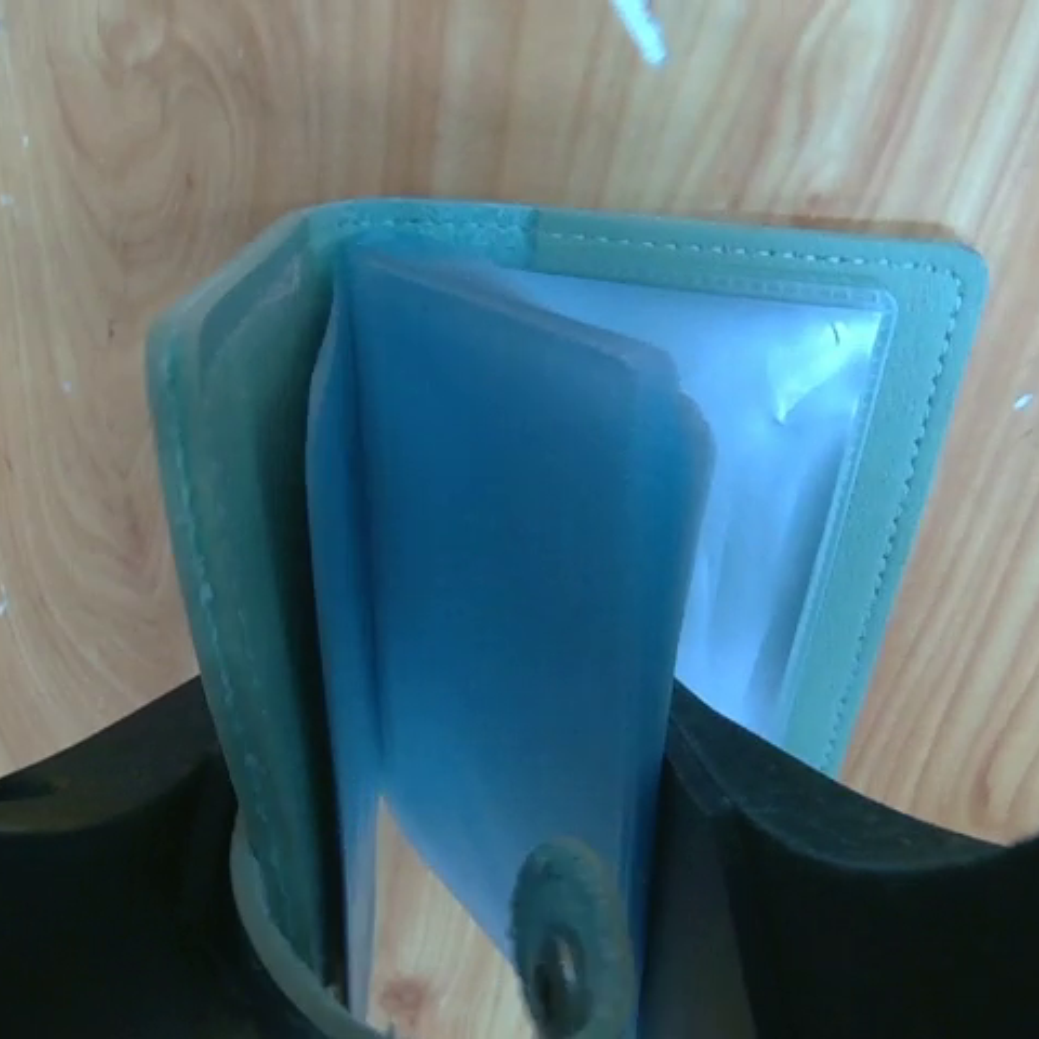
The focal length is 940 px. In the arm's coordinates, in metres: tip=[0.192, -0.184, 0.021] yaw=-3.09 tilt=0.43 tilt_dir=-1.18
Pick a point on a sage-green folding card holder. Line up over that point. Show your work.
Sage-green folding card holder: at (226, 535)
Where the gripper would land: (475, 608)
Error right in the image ≈ -0.011 m
Error up in the image ≈ 0.048 m
Image right, in the arm's axes = (cos(yaw), sin(yaw)) = (cos(-3.09), sin(-3.09)) = (-0.999, -0.052)
Image up, in the arm's axes = (-sin(yaw), cos(yaw)) = (0.052, -0.999)
Move = error right · image right + error up · image up = -0.011 · (-0.999, -0.052) + 0.048 · (0.052, -0.999) = (0.013, -0.047) m
New position = tip + move = (0.192, -0.184) + (0.013, -0.047) = (0.205, -0.231) m
Length of the move = √(0.013² + (-0.047)²) = 0.049 m
Lined up before moving (within 0.02 m)? 0.049 ≥ 0.02, so no
